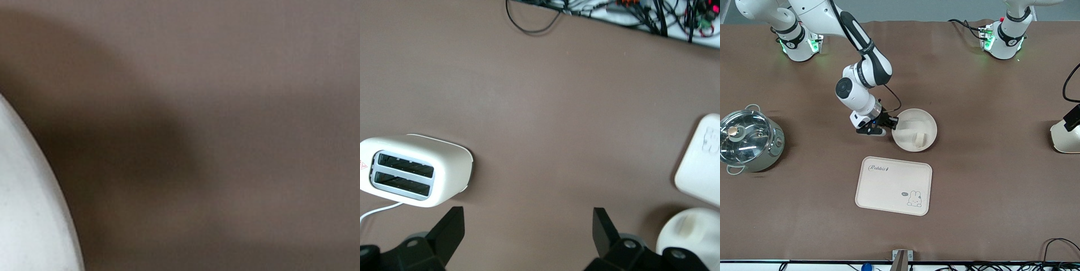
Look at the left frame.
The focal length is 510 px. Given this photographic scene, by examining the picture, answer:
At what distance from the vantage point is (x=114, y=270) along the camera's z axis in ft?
0.645

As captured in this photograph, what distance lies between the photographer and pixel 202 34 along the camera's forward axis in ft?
0.556

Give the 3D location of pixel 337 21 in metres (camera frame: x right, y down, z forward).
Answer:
(0.047, -0.034, 0.157)

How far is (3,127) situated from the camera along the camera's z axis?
17.3 cm

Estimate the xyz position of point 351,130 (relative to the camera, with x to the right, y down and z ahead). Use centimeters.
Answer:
(5.2, -0.2, 16.2)

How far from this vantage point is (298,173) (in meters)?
0.170

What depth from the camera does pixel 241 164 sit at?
0.174 metres

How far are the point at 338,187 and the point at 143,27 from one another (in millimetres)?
83

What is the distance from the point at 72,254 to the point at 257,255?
0.064 meters

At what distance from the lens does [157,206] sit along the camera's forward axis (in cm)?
18.6

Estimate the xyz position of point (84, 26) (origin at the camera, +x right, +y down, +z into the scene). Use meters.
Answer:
(-0.035, -0.040, 0.182)

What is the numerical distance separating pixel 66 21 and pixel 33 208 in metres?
0.069

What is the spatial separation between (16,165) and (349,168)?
112mm

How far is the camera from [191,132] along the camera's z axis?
0.177 meters

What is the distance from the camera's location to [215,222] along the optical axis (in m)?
0.181

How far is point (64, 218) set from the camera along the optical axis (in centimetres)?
16.8

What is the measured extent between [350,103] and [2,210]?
123 mm

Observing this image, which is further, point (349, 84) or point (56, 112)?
point (56, 112)

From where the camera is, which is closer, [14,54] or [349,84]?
[349,84]

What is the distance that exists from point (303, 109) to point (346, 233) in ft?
0.137
